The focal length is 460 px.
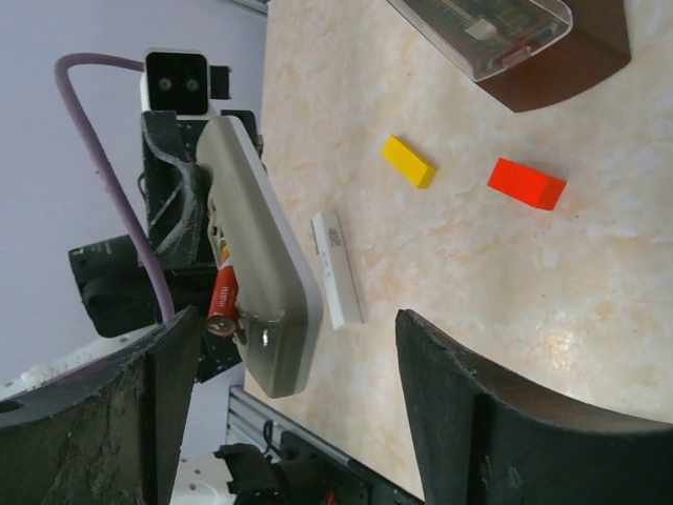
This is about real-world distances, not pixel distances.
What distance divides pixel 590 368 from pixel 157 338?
0.330 metres

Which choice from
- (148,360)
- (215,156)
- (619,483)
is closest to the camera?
(619,483)

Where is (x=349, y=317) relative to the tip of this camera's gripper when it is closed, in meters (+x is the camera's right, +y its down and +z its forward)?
(0.028, 0.055, 0.393)

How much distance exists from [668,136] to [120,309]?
0.399 m

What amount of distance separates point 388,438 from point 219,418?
1.452ft

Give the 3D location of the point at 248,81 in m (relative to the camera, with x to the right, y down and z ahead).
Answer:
(-0.166, -0.322, 0.849)

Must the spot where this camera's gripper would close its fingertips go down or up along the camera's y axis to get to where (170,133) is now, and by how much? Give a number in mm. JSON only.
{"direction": "up", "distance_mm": 92}

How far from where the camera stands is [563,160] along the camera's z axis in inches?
14.47

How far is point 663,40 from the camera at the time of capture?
318mm

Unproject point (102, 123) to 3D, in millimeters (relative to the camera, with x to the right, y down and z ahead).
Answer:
(-374, -206, 703)

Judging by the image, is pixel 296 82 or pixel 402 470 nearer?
pixel 402 470

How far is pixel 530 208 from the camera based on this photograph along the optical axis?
1.271ft

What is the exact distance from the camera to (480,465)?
8.1 cm

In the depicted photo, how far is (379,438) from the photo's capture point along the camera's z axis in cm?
51.4

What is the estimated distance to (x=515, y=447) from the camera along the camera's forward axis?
0.221ft

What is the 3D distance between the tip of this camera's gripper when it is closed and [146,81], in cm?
22.6

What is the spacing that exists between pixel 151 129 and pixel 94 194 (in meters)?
0.513

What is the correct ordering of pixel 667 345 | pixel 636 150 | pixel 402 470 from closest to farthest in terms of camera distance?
pixel 667 345 → pixel 636 150 → pixel 402 470

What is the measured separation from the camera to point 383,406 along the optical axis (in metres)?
0.513

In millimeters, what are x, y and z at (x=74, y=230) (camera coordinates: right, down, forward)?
(-408, -34, 681)

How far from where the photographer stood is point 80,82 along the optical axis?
684 millimetres

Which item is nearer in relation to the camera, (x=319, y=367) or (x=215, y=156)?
(x=215, y=156)

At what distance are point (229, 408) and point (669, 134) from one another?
0.767 metres

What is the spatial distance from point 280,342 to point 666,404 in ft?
0.960

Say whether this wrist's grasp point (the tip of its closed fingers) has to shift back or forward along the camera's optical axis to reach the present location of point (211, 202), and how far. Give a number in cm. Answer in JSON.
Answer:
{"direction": "forward", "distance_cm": 3.5}

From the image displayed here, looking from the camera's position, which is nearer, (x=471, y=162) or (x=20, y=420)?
(x=20, y=420)

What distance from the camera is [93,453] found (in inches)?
2.77
